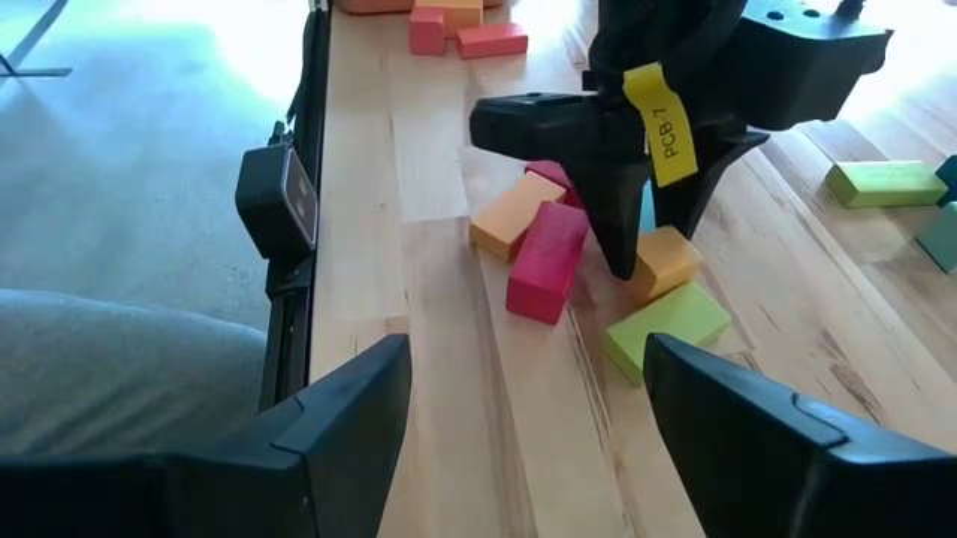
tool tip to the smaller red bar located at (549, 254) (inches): 5.8
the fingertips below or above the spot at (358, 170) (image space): below
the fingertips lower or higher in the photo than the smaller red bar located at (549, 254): lower
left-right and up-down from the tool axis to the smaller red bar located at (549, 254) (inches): 0.8 to the right, 1.0 down
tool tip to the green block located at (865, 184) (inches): 12.3
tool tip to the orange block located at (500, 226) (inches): 7.0
